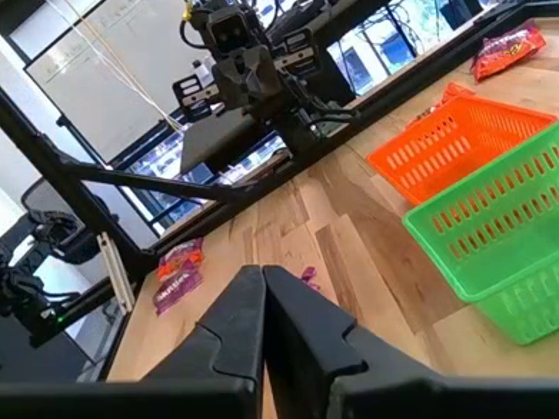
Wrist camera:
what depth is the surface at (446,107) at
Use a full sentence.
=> The distance between the lens and the surface at (446,107) is 48.0 centimetres.
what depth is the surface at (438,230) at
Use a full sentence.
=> The distance between the lens and the surface at (438,230) is 35.6 centimetres.
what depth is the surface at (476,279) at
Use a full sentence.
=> The distance between the lens and the surface at (476,279) is 34.6 centimetres.
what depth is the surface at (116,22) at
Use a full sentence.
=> The distance between the lens and the surface at (116,22) is 181.0 centimetres.
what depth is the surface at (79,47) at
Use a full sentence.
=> The distance between the lens and the surface at (79,47) is 182.2 centimetres.
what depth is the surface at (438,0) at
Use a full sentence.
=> The distance between the lens and the surface at (438,0) is 249.0 centimetres.
